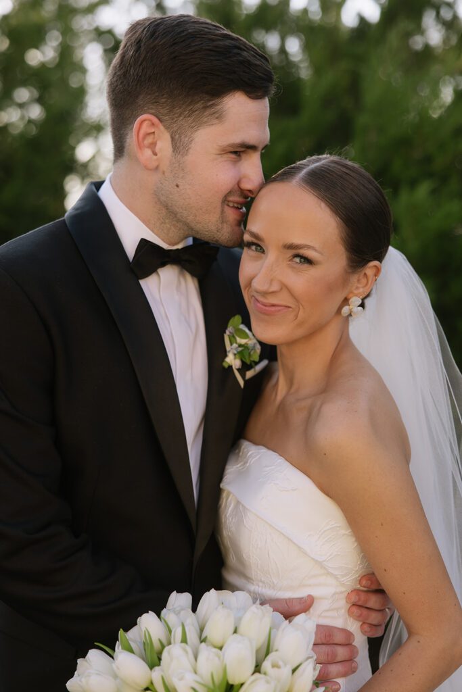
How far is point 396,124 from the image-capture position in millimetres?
4918

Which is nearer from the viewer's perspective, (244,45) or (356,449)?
(356,449)

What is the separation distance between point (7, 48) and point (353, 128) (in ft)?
10.6

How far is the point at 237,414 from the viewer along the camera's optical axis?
2963 mm

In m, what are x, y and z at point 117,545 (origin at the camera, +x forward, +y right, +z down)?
(2.72, -0.38, 0.66)

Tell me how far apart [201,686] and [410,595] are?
850 millimetres

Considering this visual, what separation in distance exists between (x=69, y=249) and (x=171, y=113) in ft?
2.15

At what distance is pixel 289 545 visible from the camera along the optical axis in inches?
105

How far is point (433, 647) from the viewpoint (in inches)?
95.7

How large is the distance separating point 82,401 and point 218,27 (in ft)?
4.88

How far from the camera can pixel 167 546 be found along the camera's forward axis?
2.76 m

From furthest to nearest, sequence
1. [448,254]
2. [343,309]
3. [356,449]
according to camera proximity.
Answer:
[448,254] > [343,309] > [356,449]

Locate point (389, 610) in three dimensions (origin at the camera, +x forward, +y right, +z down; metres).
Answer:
(2.88, 0.56, 0.93)

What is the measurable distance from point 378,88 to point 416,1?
161cm

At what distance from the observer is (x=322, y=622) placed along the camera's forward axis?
2.68 metres

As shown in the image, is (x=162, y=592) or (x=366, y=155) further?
(x=366, y=155)

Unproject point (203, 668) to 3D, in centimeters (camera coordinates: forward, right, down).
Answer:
(184, -6, 72)

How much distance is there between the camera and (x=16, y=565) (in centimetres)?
249

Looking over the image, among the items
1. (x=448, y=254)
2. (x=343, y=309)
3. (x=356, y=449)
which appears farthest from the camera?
(x=448, y=254)

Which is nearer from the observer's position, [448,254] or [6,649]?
[6,649]

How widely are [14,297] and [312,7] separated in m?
4.39

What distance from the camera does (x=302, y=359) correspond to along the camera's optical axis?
2945 millimetres

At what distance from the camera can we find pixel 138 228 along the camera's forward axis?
9.89 feet
